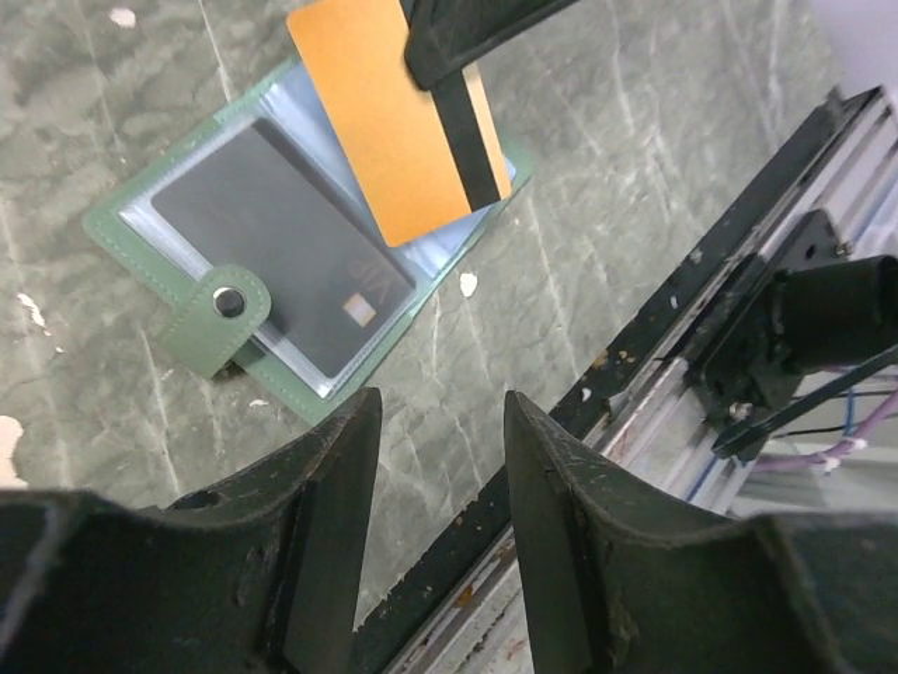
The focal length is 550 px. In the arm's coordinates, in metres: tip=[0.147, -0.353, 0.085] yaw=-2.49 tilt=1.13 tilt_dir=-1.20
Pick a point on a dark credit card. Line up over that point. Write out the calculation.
Dark credit card: pixel (250, 207)
Where the gripper would land: (356, 419)
Gap right in the picture ≈ -0.047 m
Gap up in the picture ≈ 0.074 m
Picture right, in the arm's axes = (cos(yaw), sin(yaw)) = (cos(-2.49), sin(-2.49)) = (-0.795, -0.606)
Picture up, in the arm's axes = (-sin(yaw), cos(yaw)) = (0.606, -0.795)
Move = gap right × picture right + gap up × picture up = -0.047 × (-0.795, -0.606) + 0.074 × (0.606, -0.795) = (0.082, -0.030) m
Goal = tip + move = (0.147, -0.353) + (0.082, -0.030) = (0.229, -0.383) m
Length of the move = √(0.082² + (-0.030)²) = 0.087 m
Lined up already (within 0.02 m)? 0.087 ≥ 0.02, so no
